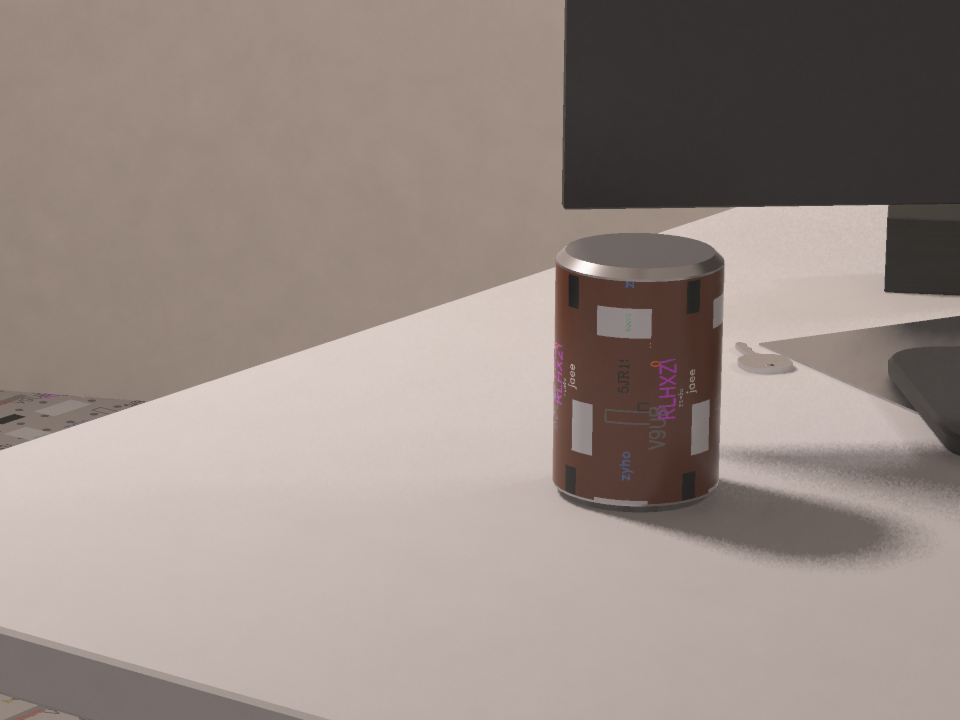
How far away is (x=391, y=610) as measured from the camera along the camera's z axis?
1412 mm

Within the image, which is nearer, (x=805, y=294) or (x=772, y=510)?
(x=772, y=510)

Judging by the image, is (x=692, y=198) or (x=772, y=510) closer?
(x=772, y=510)

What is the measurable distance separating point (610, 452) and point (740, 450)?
0.119 metres

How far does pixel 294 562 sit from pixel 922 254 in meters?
0.562

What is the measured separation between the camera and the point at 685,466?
1.535m

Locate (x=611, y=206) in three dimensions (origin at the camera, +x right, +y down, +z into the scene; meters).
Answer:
(0.061, -0.072, 1.641)

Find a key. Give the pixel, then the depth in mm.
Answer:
(762, 361), 1768 mm

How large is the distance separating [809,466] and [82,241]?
125.91 inches

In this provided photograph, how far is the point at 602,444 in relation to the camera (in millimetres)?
1530

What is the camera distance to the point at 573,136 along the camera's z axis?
163.0cm

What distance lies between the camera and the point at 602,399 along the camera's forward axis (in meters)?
1.524

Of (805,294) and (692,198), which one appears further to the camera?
(805,294)

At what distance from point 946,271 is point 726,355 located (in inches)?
7.14

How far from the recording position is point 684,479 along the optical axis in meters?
1.536

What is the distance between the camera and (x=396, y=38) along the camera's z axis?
4548 millimetres

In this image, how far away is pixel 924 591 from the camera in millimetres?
1440

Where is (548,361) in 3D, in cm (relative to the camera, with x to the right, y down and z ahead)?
(3.5, 0.1, 177.6)
